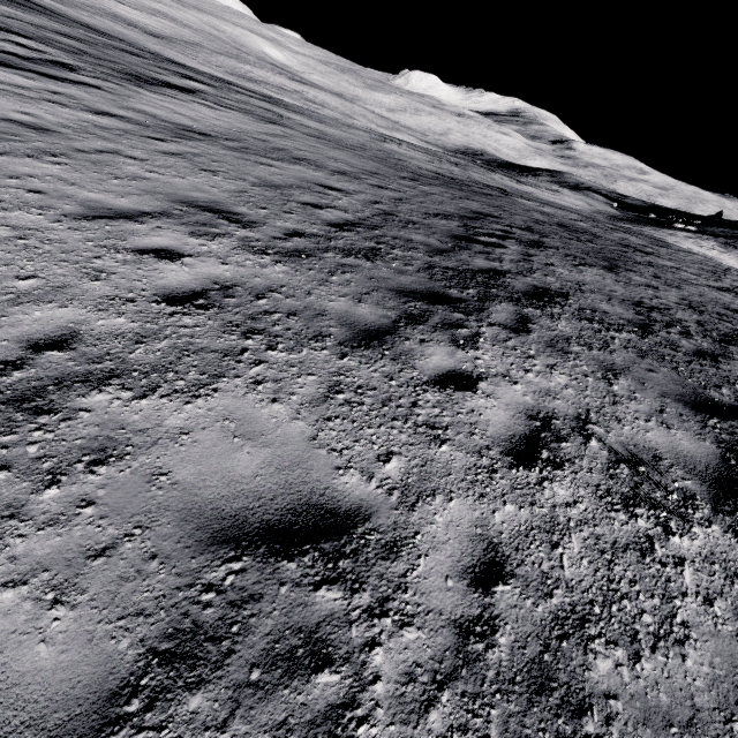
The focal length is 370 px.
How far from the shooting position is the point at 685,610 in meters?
2.79

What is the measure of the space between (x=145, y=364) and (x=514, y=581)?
3563 millimetres

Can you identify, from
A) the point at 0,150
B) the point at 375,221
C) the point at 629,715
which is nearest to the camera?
the point at 629,715

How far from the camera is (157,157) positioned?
7625 mm

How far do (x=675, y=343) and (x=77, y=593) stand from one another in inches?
354

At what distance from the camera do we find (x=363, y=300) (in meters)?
5.18

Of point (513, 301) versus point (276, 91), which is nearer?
point (513, 301)

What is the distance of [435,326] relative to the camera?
16.5ft

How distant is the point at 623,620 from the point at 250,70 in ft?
274

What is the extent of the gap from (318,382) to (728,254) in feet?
125

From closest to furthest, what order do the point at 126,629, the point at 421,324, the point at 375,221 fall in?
the point at 126,629 < the point at 421,324 < the point at 375,221

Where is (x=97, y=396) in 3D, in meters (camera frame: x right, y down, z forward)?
(-2.23, 0.22, 3.03)

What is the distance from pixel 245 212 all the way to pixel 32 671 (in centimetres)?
652

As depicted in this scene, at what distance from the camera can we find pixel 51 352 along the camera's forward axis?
325 cm

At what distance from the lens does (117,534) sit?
2.31 m

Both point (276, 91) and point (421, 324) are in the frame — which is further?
point (276, 91)

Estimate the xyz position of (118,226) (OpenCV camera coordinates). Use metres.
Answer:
(-3.42, -1.94, 5.03)

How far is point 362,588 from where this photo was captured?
2.42m

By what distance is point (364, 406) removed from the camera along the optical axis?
142 inches

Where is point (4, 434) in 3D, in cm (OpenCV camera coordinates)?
(-259, 46, 262)

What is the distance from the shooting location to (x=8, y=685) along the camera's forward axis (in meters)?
1.71

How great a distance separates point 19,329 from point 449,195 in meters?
13.1

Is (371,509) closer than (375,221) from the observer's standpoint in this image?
Yes
